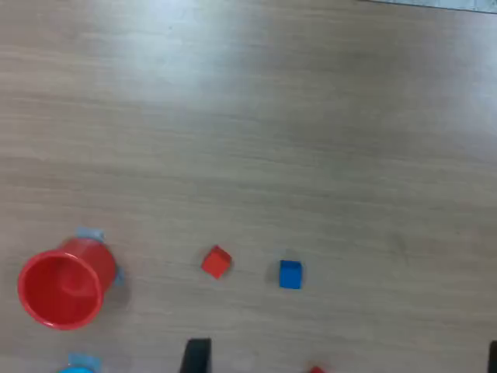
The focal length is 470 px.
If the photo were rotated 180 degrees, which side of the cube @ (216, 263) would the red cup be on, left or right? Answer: right
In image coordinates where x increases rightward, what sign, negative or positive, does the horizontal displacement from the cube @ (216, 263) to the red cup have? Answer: negative
